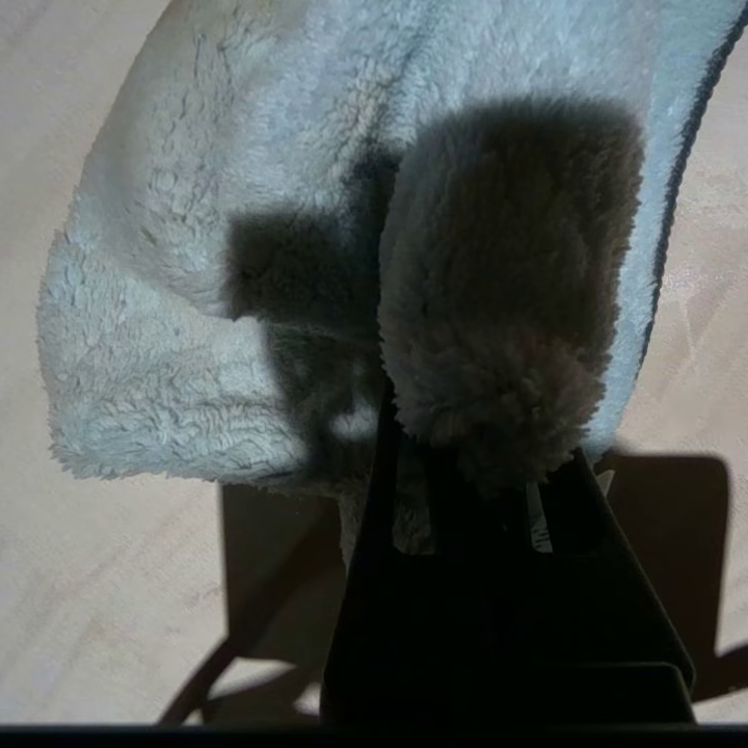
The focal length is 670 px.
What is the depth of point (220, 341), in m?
0.13
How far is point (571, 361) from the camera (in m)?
0.10
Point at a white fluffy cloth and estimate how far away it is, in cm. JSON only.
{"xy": [220, 276], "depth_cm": 11.9}
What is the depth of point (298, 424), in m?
0.13
